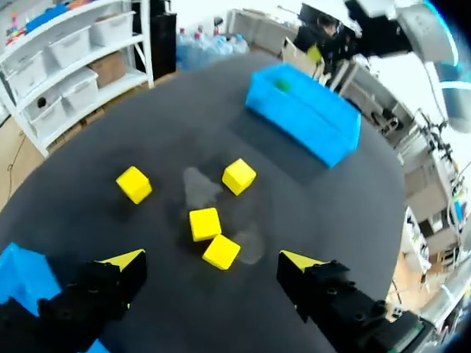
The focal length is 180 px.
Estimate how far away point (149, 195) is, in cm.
23.8
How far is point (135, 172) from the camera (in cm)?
21.7
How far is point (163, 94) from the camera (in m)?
0.341
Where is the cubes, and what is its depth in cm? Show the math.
Pixel: (205, 223)
Opposite edges: (201, 208), (208, 239)
Span in pixels = sqrt((208 - 201)^2 + (239 - 208)^2) = 32 px
Actual span ≈ 3.5 cm
Distance = focal length * actual span / span in pixels = 180 * 3.5 / 32 = 19.7 cm
